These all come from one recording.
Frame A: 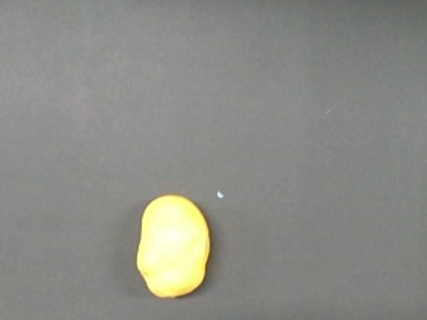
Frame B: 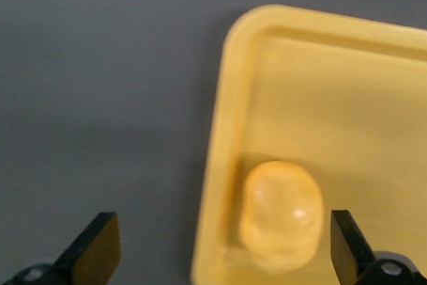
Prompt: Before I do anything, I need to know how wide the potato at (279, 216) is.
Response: 6.6cm.

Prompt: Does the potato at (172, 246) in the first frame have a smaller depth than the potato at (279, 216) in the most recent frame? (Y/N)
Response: N.

